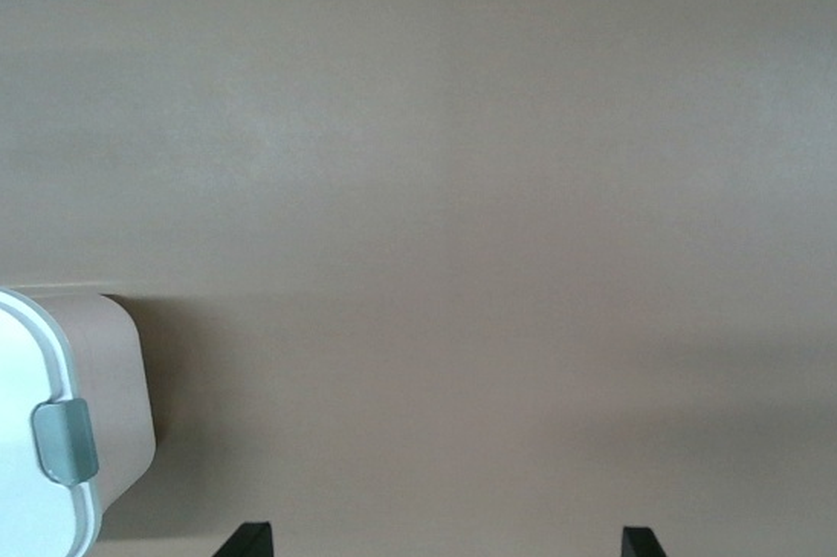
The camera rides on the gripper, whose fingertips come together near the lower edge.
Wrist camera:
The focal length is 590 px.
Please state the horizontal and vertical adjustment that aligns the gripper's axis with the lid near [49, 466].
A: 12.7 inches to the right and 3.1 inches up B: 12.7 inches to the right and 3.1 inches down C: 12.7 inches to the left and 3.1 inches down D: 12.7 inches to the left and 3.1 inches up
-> C
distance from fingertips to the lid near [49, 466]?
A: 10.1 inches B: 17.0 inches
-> B
